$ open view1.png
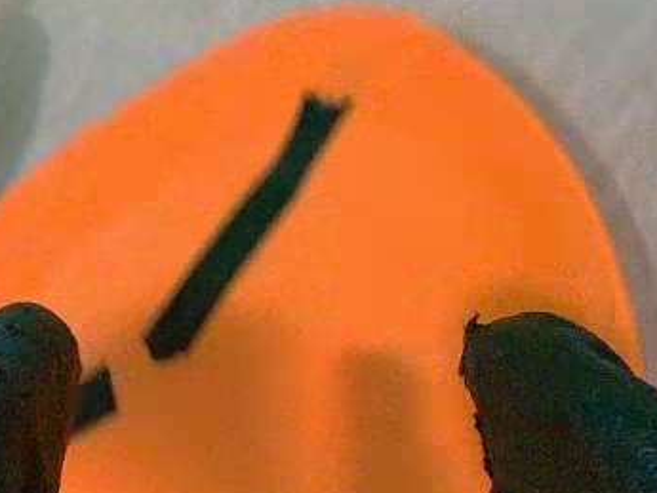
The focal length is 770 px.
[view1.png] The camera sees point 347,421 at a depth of 0.166 meters.
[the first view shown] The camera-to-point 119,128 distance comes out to 0.244 meters.
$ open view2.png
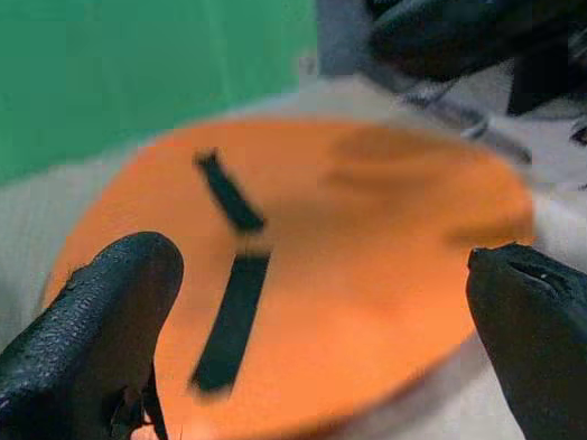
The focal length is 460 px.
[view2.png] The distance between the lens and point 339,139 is 0.290 meters.
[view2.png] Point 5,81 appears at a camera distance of 0.284 meters.
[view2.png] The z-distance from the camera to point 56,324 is 0.064 meters.
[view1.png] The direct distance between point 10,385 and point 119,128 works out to 0.179 meters.
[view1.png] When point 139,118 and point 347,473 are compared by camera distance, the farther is point 139,118.
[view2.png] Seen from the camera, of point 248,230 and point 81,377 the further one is point 248,230.
